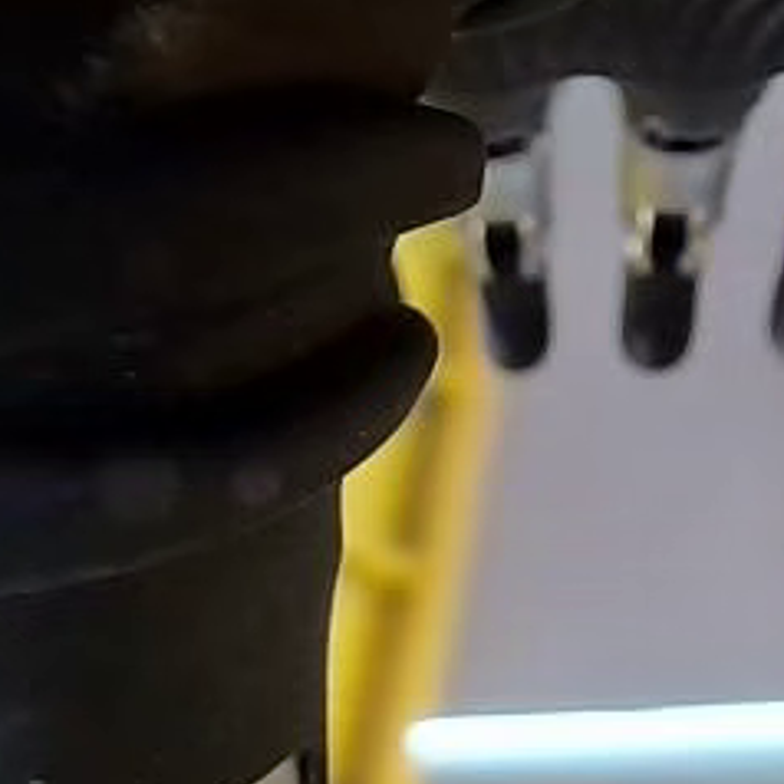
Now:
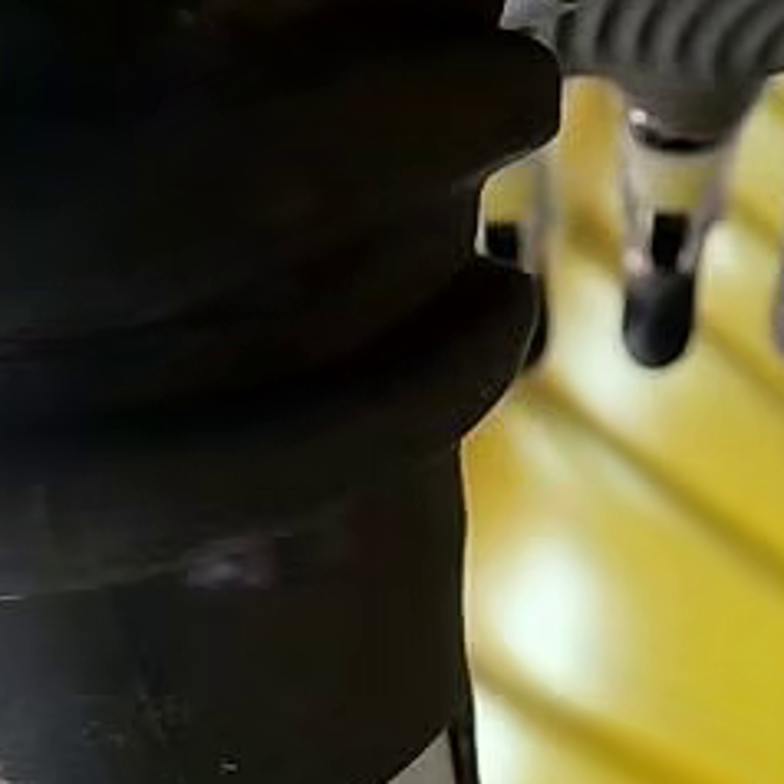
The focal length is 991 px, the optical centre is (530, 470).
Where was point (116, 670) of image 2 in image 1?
on the gripper
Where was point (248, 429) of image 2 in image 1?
on the gripper
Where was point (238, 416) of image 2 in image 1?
on the gripper
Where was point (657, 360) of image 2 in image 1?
on the gripper
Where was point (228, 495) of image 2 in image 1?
on the gripper
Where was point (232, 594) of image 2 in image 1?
on the gripper
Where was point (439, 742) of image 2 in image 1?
on the gripper
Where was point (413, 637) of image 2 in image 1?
on the gripper
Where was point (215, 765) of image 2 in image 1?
on the gripper
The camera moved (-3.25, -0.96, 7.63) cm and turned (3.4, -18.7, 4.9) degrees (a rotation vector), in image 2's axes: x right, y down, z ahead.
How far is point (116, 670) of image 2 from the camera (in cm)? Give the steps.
Match in image 1: it moves with the camera, so can't triangulate
Depth ≈ 7.2 cm
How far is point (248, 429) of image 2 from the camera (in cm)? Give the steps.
Match in image 1: it moves with the camera, so can't triangulate
Depth ≈ 6.3 cm
